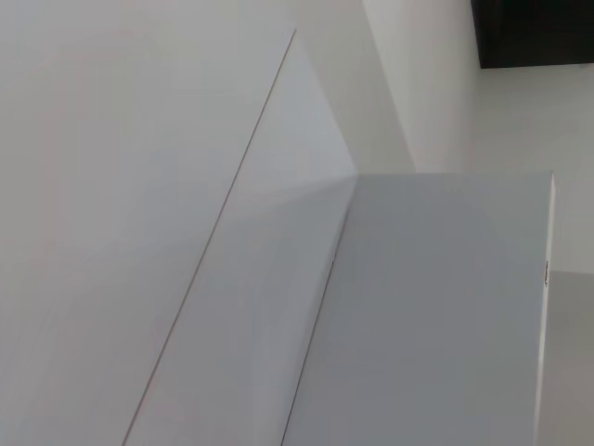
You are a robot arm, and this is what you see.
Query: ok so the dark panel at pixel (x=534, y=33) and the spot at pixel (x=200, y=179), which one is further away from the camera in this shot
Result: the dark panel at pixel (x=534, y=33)
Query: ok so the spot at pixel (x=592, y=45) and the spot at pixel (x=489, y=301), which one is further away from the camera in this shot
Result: the spot at pixel (x=592, y=45)
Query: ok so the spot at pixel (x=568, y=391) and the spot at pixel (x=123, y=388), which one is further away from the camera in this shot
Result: the spot at pixel (x=568, y=391)
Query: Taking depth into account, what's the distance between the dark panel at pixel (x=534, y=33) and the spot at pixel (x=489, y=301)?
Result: ~78.6 in
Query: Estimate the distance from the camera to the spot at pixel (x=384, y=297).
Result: ~39.7 in
